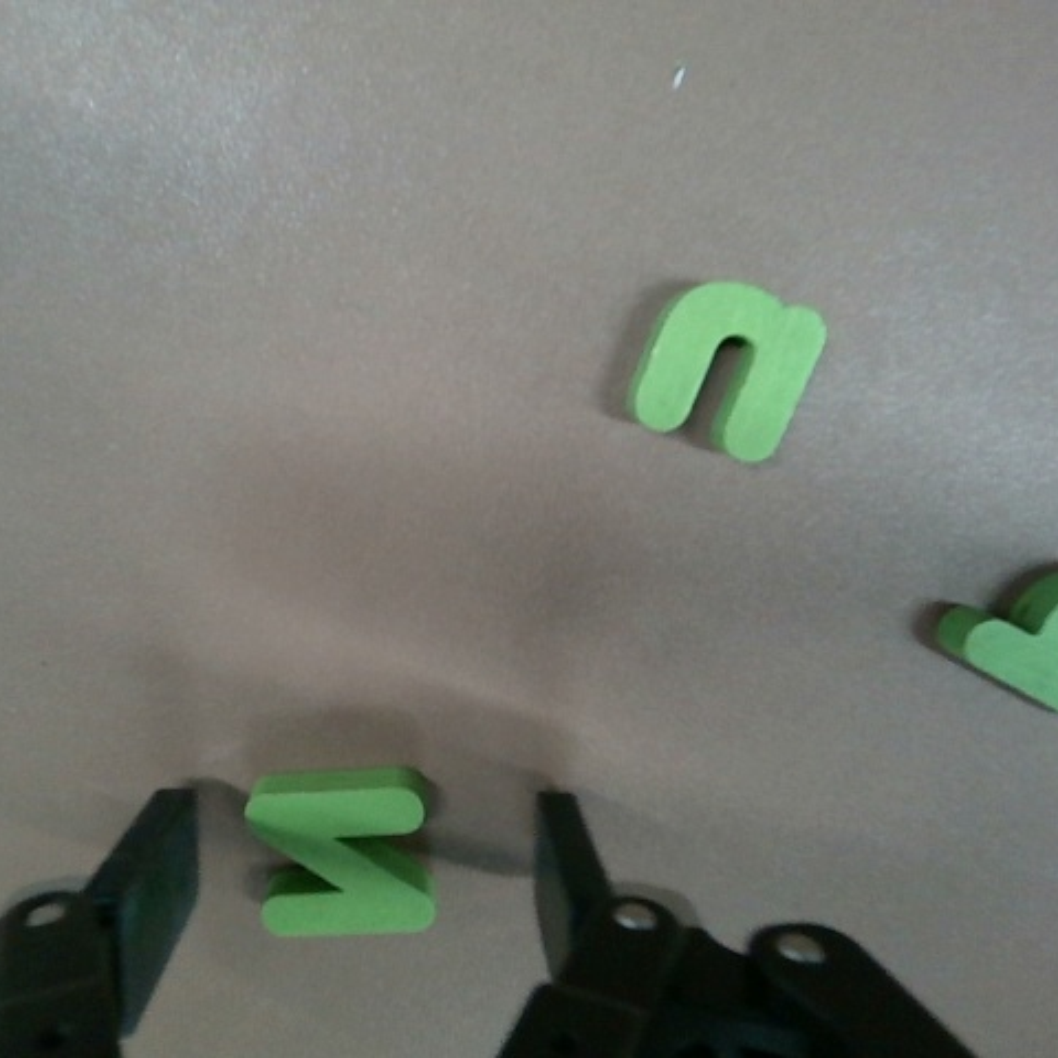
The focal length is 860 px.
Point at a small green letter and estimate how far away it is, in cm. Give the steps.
Position in the image: (785, 336)
Edge pixels: (652, 337), (798, 396)
Span in pixels = √((798 - 652)² + (396 - 337)²) = 157 px
Physical span ≈ 2.4 cm
Distance from the camera = focal length × physical span / span in pixels = 860 × 2.4 / 157 = 13.1 cm
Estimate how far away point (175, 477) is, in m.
0.145
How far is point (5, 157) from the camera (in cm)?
13.3
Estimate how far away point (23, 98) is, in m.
0.131
